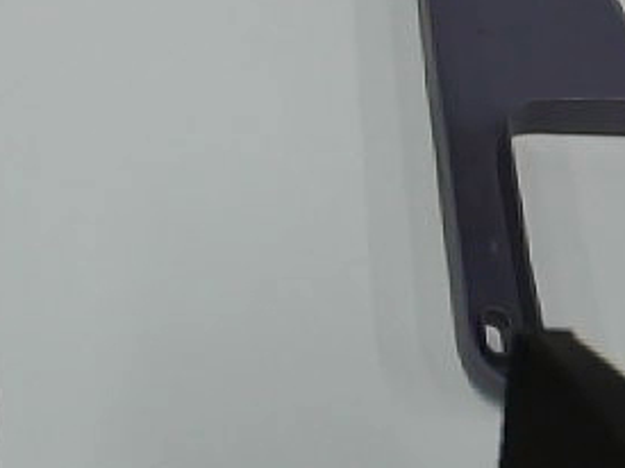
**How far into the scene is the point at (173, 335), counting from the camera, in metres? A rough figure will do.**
About 0.40 m.

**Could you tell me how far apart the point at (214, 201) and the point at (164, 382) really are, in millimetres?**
About 80 mm apart.

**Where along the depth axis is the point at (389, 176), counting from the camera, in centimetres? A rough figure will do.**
Its depth is about 44 cm.

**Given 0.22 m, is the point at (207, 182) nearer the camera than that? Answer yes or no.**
no

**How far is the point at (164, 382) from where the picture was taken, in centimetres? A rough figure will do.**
Close to 38 cm.

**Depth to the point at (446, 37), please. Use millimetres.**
Estimated at 482 mm.

